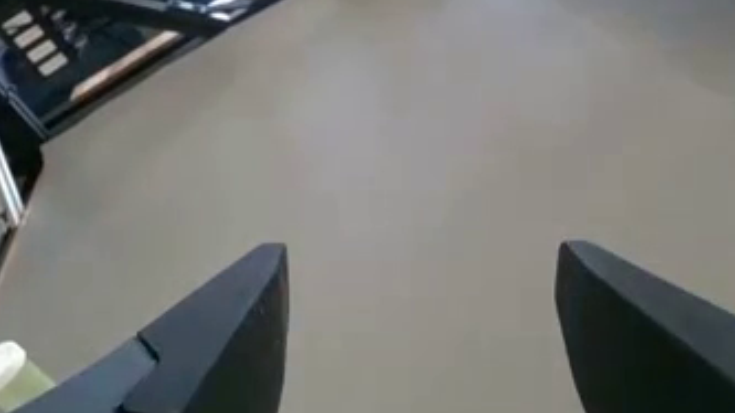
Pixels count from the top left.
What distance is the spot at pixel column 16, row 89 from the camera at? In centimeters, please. Approx. 70.5 cm
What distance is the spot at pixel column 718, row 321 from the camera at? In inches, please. Approx. 3.1 in
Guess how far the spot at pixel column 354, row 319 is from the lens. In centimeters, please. Approx. 31.9 cm
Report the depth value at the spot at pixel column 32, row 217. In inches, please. Approx. 23.7 in
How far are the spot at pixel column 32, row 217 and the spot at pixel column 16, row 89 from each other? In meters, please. Approx. 0.175 m
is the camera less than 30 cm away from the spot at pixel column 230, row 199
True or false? False
